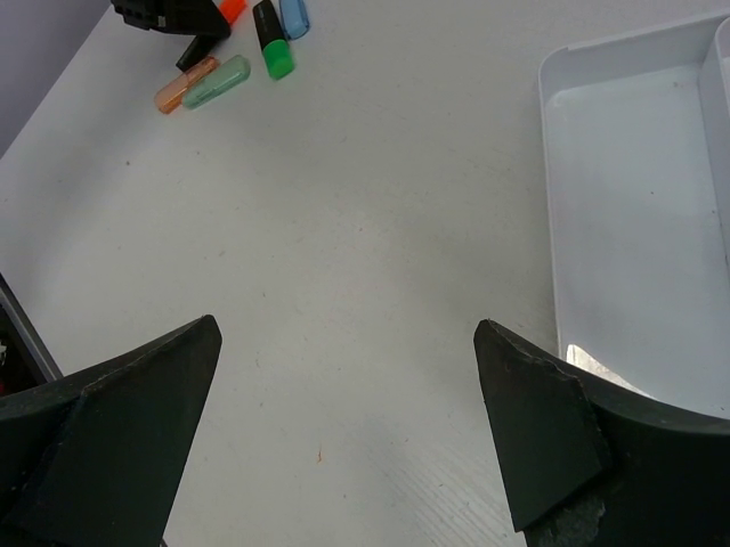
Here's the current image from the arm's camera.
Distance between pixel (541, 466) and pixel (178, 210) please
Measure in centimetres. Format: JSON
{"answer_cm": 43.5}
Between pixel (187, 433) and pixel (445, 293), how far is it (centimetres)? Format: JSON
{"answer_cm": 22.0}
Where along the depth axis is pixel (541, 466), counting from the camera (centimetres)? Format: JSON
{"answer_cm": 9.7}
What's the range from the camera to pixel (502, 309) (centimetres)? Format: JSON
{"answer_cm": 29.8}
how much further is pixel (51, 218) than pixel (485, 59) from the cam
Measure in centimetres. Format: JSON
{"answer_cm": 18.1}
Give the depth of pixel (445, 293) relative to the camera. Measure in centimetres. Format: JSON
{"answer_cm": 31.6}
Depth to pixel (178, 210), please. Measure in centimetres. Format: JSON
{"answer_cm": 45.0}
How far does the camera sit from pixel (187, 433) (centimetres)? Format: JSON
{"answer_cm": 12.7}
